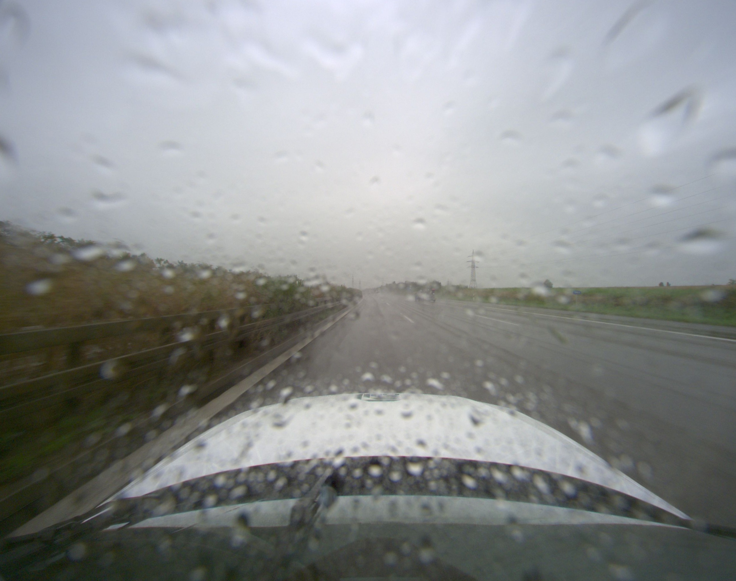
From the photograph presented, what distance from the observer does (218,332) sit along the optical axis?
219 inches

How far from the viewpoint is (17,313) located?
108 inches

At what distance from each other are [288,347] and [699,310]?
64.9 feet

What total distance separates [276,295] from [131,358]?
199 inches

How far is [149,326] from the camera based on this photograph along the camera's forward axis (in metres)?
4.12

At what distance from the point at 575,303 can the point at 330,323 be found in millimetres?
20670

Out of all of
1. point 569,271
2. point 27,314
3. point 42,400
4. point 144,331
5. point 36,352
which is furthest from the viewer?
point 569,271

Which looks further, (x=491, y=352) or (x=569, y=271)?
(x=569, y=271)

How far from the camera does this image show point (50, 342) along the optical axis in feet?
9.25

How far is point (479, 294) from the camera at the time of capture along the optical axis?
4516 centimetres

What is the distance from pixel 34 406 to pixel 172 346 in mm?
1707

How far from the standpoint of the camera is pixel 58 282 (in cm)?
318

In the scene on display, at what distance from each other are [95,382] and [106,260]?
5.15ft

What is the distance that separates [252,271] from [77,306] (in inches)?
247

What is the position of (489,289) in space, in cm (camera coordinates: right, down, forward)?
(1871, 14, 4426)

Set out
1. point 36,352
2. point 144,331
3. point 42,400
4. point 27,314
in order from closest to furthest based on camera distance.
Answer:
point 42,400 → point 36,352 → point 27,314 → point 144,331

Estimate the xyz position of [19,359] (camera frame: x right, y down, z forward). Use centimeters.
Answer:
(-409, 81, 318)

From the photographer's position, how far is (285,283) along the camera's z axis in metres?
9.99

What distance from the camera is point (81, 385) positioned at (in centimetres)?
300

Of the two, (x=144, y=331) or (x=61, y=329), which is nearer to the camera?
(x=61, y=329)

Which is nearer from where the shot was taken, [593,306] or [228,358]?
[228,358]

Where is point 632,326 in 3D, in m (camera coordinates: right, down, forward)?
(10.30, 1.47, 10.93)

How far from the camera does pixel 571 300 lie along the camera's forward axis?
2397 cm
